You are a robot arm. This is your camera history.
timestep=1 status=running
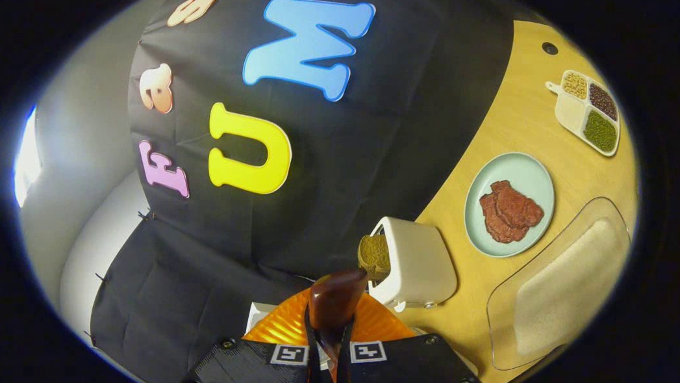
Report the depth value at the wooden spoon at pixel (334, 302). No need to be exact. About 8 cm
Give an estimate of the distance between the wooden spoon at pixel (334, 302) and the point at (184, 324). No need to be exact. About 136 cm
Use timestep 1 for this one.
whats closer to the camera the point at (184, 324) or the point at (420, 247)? The point at (420, 247)
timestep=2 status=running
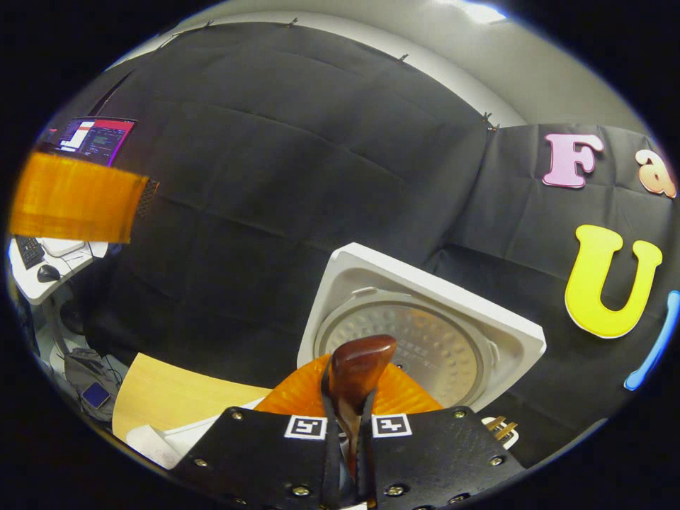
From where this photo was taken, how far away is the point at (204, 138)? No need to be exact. About 57 cm
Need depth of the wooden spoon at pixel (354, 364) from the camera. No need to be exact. About 8 cm
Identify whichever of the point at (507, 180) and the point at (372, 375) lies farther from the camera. The point at (507, 180)
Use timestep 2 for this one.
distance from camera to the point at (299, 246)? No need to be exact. About 83 cm
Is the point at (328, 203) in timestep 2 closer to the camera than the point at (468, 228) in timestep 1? Nope
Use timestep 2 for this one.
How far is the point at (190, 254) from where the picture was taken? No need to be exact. About 69 cm
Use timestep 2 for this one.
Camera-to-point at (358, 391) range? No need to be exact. About 8 cm
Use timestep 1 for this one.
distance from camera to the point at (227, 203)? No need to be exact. About 69 cm
